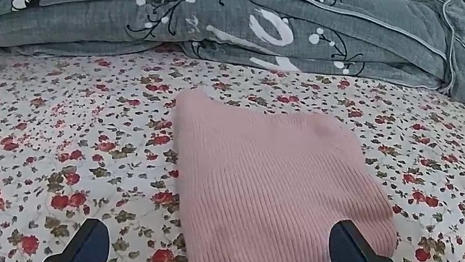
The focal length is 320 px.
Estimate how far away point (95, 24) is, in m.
0.58
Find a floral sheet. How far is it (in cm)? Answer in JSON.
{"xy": [17, 172], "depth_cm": 33.6}
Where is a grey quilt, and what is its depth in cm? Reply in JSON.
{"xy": [172, 10], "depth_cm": 58.9}
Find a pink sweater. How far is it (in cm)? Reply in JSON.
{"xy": [275, 187], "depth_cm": 28.4}
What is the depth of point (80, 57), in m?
0.63
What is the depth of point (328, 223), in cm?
25.1
